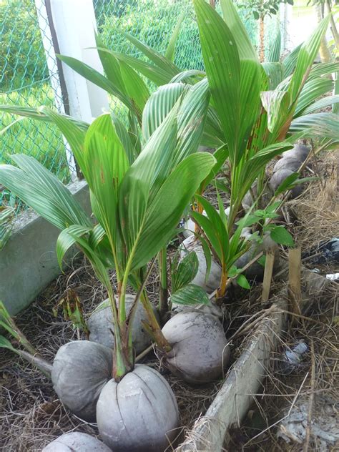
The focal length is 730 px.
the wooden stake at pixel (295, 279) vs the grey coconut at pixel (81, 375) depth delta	0.3 m
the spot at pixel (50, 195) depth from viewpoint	2.0 m
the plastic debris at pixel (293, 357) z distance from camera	2.3 m
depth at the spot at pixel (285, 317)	2.4 m
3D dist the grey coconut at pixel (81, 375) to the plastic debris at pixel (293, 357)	0.7 m
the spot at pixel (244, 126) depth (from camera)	2.1 m
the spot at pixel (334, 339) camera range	2.4 m
